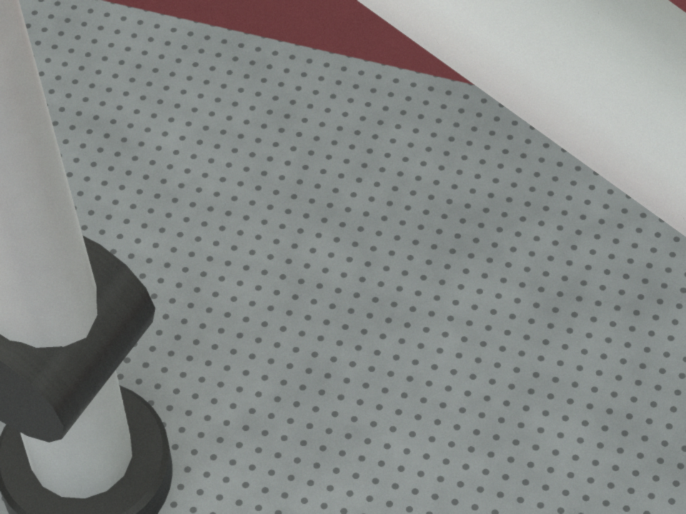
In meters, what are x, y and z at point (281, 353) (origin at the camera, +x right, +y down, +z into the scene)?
(-0.044, 0.069, 1.516)

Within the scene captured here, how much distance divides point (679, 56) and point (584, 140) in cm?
4.7

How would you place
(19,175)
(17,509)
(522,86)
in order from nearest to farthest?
(522,86), (19,175), (17,509)

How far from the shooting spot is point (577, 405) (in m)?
1.487

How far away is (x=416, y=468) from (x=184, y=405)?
6.70 inches

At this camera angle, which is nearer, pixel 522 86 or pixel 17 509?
pixel 522 86

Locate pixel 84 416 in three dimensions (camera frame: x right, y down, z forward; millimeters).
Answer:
(-162, 100, 1333)

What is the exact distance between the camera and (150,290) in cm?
154.8

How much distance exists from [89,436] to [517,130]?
0.449 metres

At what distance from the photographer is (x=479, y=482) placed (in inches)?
57.31

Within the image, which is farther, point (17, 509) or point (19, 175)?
point (17, 509)

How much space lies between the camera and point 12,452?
4.712ft

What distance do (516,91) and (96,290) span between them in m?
0.539

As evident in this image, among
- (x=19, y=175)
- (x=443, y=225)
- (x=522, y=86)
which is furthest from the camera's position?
(x=443, y=225)

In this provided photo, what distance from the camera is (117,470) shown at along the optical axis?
141.2cm

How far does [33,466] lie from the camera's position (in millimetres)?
1411

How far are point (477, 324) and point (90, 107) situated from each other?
35.4 cm

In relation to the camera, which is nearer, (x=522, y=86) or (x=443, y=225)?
(x=522, y=86)

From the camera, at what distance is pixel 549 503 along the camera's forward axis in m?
1.446

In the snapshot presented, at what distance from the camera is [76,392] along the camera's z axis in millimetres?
1272

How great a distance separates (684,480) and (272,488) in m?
0.282

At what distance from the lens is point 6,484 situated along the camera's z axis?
56.03 inches

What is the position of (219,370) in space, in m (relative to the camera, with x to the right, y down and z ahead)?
(-0.088, 0.081, 1.509)
